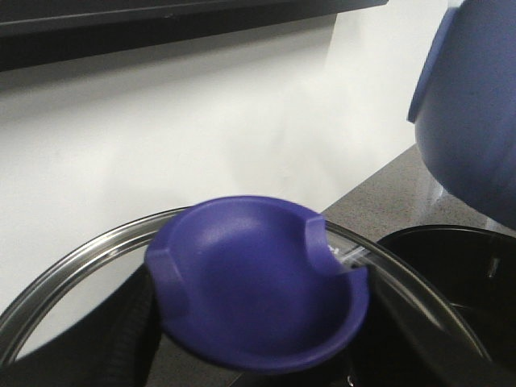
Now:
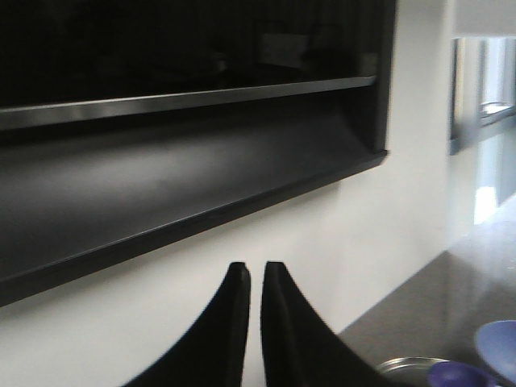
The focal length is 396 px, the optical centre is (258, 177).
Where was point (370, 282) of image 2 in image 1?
[355, 164]
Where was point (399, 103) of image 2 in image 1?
out of view
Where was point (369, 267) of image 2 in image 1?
[355, 146]
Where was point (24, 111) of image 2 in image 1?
out of view
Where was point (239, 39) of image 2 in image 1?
out of view
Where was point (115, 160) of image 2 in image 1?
out of view
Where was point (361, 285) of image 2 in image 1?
[346, 166]
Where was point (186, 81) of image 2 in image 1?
out of view
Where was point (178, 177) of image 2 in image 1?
out of view
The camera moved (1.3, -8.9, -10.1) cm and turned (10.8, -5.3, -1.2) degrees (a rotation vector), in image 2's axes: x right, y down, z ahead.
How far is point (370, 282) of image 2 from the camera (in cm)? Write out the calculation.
Same point in image 1: (355, 164)
Lens distortion: small
With the camera's turn undone = (355, 164) rotated by (-10.8, 5.3, 1.2) degrees = (396, 242)
Disparity in y = 242 − 282 = -40 px
Pixels from centre = 242 − 177 = 65 px
Depth = (focal length × move down − pixels from centre × move ahead) ÷ disparity = (396 × (-8.9) − 65 × (-10.1)) ÷ (-40) = (-3524.4 − (-656.5)) ÷ (-40) = -2867.9 ÷ (-40) = 71.7 cm
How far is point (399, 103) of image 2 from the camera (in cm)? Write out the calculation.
Same point in image 1: out of view, so can't triangulate
Depth by eye ≈ 69.5 cm
